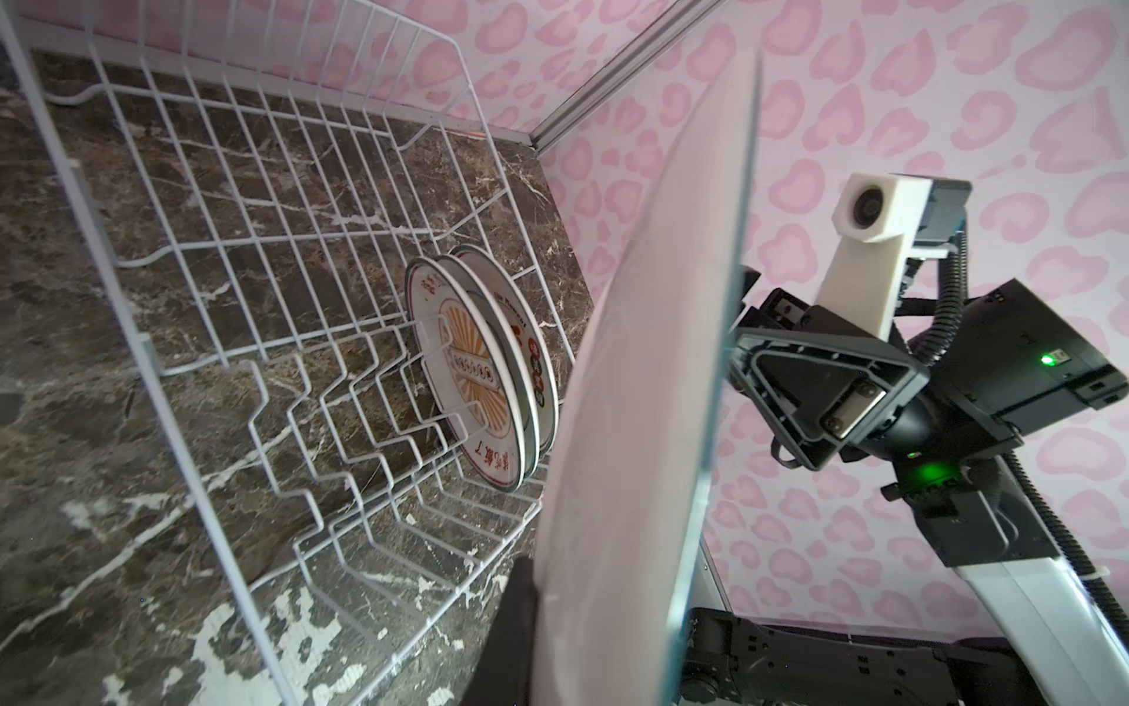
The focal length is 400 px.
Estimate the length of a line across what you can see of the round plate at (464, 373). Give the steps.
Real size ≈ 19.3 cm
Edges: (422, 257), (513, 488)
Size in the image = √((513 - 422)² + (488 - 257)²) = 248 px
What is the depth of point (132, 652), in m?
0.230
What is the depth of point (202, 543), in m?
0.265
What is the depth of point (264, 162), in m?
0.362
